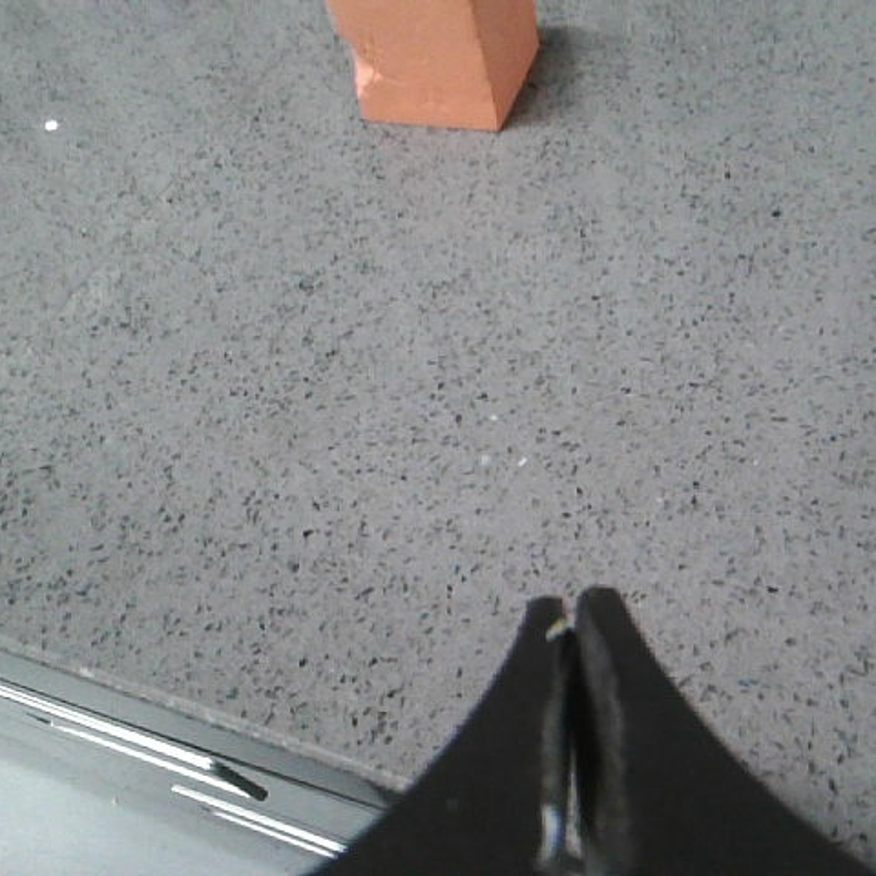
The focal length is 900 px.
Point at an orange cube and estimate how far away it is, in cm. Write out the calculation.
Location: (437, 62)
Edge pixels: (354, 65), (530, 65)
Apparent size = 530 - 354 = 176 px
Physical size: about 7.2 cm
Depth = focal length * physical size / apparent size = 900 * 7.2 / 176 = 36.8 cm
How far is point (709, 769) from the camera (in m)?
0.074
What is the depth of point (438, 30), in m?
0.331
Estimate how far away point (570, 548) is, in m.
0.249
